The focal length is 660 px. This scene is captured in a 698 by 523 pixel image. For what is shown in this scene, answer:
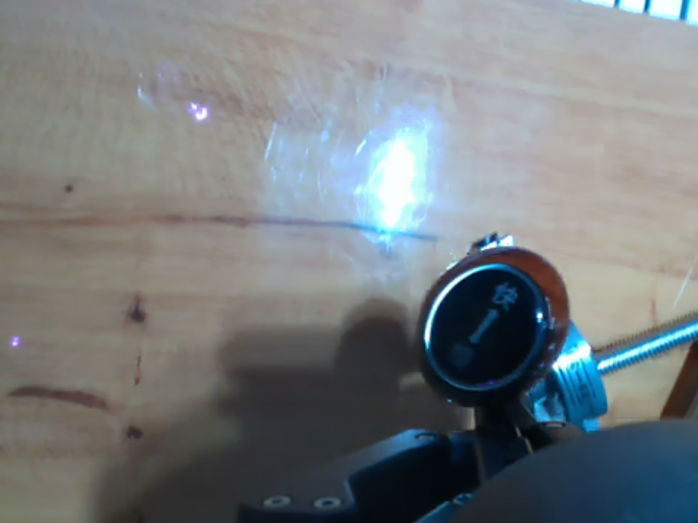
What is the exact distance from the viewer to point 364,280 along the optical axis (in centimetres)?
43.0

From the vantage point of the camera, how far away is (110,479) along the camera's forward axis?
0.427 meters

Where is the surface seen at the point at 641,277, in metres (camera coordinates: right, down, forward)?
(0.196, 0.011, 0.434)

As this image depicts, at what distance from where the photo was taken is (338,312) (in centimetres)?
43.0

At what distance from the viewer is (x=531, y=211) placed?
1.417 ft

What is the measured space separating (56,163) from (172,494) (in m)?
0.219

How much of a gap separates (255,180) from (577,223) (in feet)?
0.696

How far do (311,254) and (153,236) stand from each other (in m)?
0.099

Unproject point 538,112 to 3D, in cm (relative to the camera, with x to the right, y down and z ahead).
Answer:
(12.5, -9.8, 43.0)

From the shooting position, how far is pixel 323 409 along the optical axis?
43.1 cm

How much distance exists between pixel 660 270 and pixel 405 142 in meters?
0.191

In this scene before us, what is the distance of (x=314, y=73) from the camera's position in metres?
0.426

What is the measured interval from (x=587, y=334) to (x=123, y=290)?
0.988 feet

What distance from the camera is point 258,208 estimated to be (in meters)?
0.427

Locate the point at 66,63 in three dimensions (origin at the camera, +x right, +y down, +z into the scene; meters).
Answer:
(-0.173, -0.122, 0.421)

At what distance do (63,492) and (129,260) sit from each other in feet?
0.495

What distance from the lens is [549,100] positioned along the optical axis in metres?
0.430

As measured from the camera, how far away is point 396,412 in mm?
432
